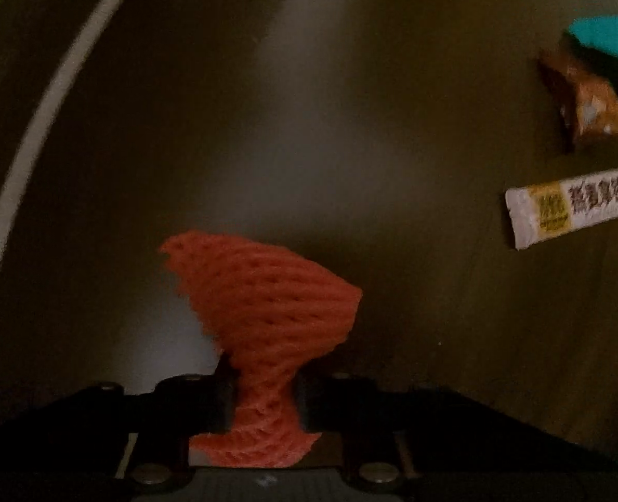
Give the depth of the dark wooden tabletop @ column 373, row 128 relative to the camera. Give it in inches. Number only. 8.2
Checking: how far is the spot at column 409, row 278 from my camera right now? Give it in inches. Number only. 8.2
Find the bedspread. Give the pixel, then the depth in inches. no bedspread in view
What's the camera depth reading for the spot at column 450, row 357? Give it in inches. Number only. 8.3
